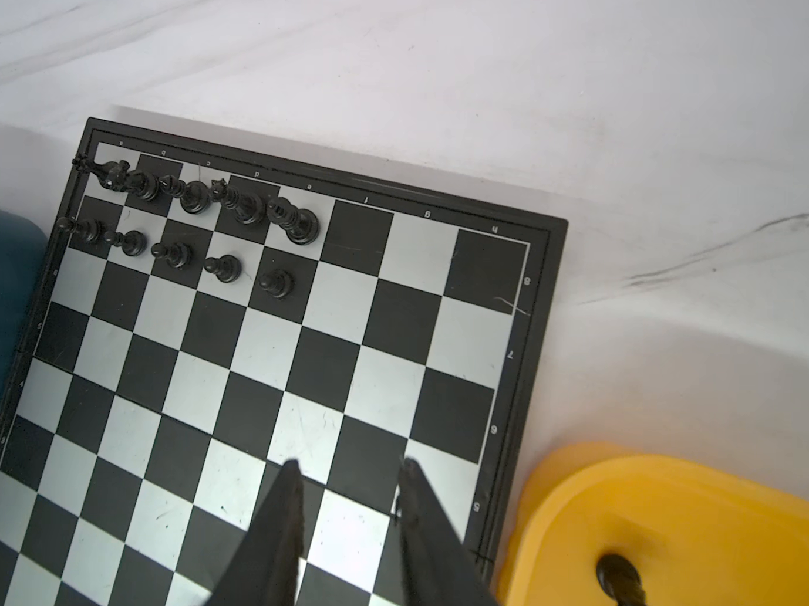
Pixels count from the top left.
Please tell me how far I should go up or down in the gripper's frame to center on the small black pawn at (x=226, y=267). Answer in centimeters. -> The gripper should go 2.0 centimeters down.
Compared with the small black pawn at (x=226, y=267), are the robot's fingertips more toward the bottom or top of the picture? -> The robot's fingertips are nearer the bottom of the picture than the small black pawn at (x=226, y=267).
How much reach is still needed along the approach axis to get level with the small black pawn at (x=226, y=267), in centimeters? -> Around 14.1 centimeters to go.
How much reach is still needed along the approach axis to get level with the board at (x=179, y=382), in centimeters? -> Around 12.0 centimeters to go.
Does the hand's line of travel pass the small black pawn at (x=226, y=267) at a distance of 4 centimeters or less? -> Nope
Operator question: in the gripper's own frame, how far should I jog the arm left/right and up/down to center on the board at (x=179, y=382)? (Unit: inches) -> Move the gripper 3.9 inches to the left and 3.2 inches down.
